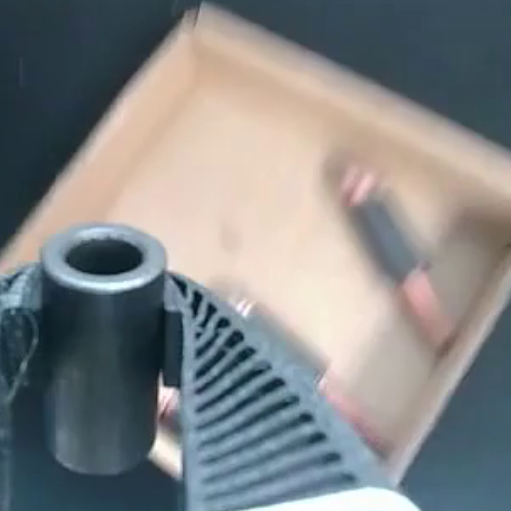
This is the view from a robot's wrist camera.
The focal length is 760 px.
Give me the depth of the open brown cardboard box located at (x=251, y=154). Tell me briefly. Answer: Around 14.2 inches.
Judging by the image, how wide do you think the short black cylindrical sleeve located at (x=102, y=357) is? Tell me briefly. Answer: It measures about 0.7 inches.
Tell me the distance from the viewpoint to the short black cylindrical sleeve located at (x=102, y=357). Tell me briefly. Answer: Approximately 4.8 inches.
